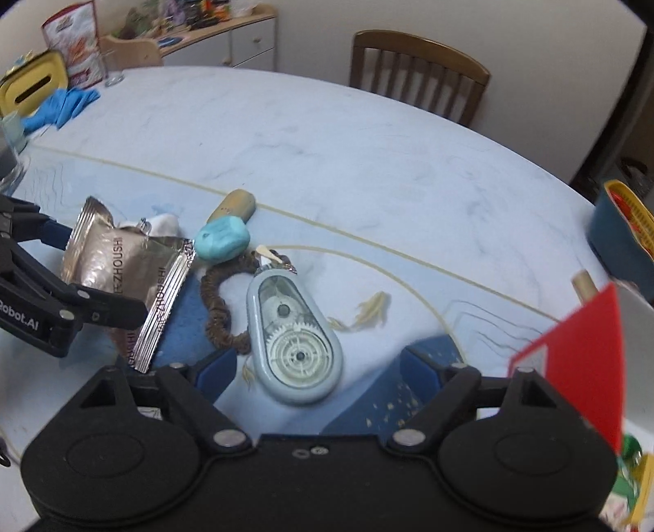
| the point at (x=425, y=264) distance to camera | 236 millimetres. |
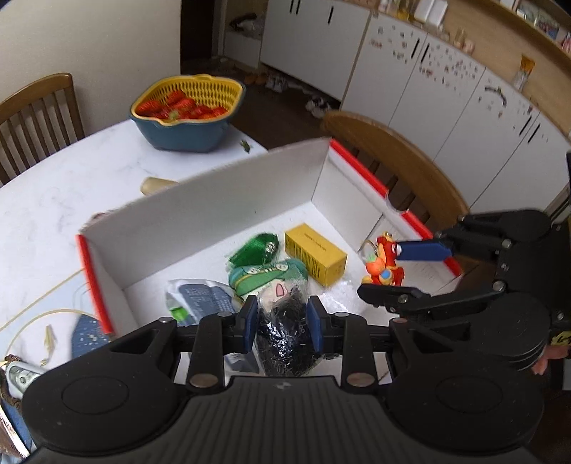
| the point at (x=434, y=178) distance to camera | 451 millimetres. |
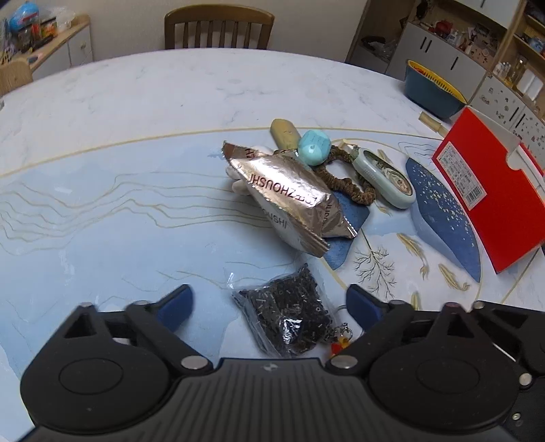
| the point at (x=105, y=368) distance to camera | 50 millimetres. |
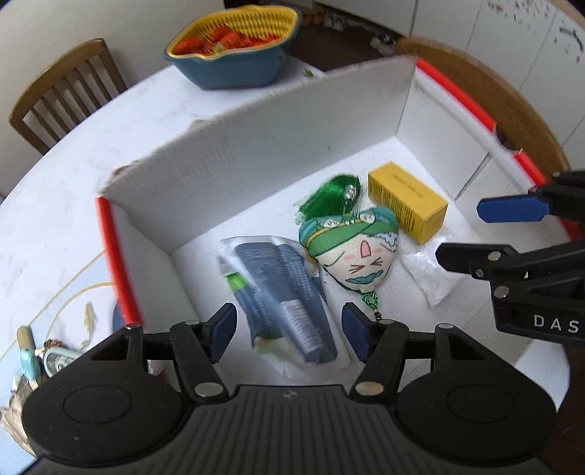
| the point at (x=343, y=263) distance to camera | 202 millimetres. |
